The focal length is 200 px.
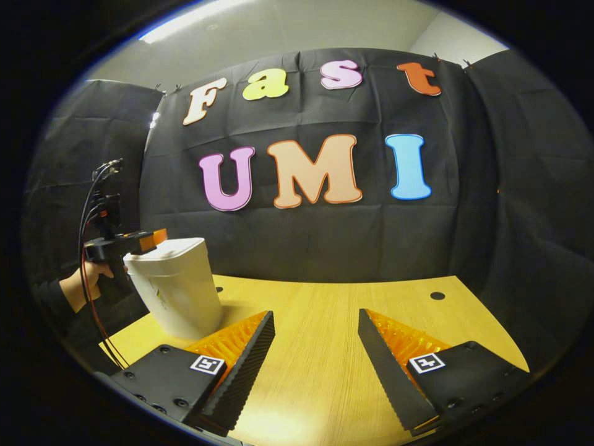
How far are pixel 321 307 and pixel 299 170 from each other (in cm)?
58.2

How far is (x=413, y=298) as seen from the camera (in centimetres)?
57.5

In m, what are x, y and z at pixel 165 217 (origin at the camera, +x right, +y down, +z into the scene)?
(-0.756, -0.060, 0.990)

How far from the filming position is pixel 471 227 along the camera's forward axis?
24.59 inches

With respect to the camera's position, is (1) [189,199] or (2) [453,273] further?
(1) [189,199]

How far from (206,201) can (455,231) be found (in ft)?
3.681

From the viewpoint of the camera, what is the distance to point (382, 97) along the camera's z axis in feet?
2.149

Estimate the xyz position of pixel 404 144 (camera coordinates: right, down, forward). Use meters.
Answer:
(0.408, -0.364, 0.664)

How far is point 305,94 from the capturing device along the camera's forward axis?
73.6cm

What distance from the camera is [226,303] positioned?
67.4 centimetres

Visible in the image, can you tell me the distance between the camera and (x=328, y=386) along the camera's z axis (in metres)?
0.275

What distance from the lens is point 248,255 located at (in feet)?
2.983

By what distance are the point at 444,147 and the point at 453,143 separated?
0.191ft

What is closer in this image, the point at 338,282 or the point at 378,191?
the point at 378,191

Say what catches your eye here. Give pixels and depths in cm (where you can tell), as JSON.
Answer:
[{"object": "cable", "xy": [89, 297]}, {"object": "wooden table", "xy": [343, 310], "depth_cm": 58.3}, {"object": "white garbage bin", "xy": [179, 288], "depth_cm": 38.4}]

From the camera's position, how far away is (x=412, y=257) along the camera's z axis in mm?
720

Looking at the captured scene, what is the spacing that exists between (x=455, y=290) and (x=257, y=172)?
96.8 centimetres

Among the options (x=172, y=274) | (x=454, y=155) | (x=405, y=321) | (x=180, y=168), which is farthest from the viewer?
(x=180, y=168)
